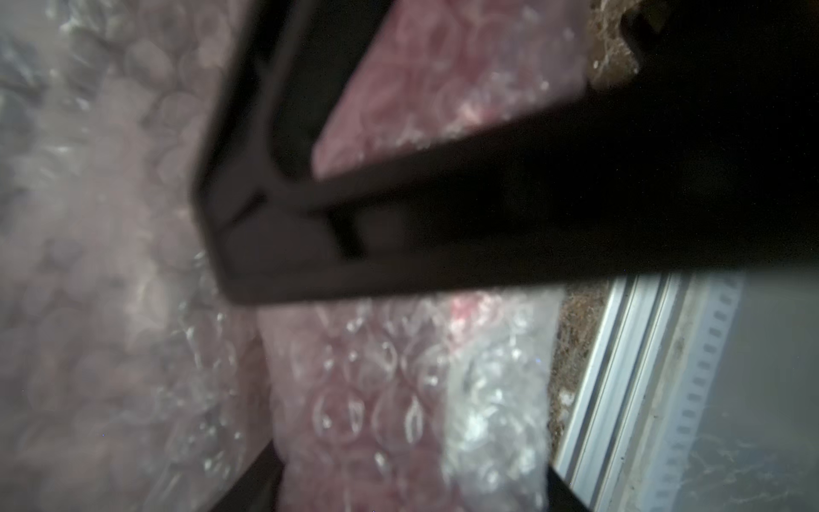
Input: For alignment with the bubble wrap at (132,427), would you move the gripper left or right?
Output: Left
